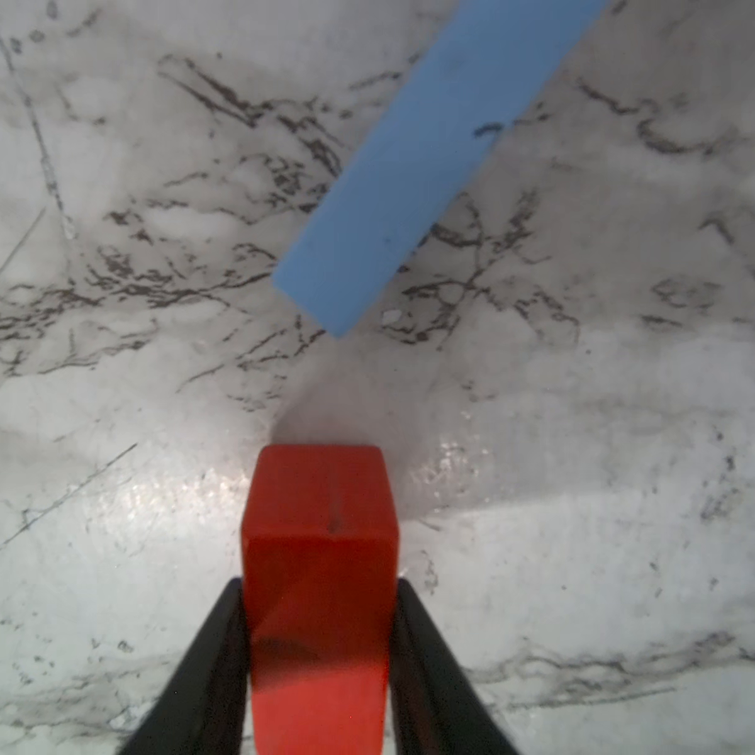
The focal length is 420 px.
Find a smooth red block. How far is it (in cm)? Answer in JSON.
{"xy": [319, 523], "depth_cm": 7.7}
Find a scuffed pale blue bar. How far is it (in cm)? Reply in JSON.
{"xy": [499, 48], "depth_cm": 5.4}
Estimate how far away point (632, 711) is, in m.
0.127
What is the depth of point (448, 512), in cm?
10.9
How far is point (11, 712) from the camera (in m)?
0.141
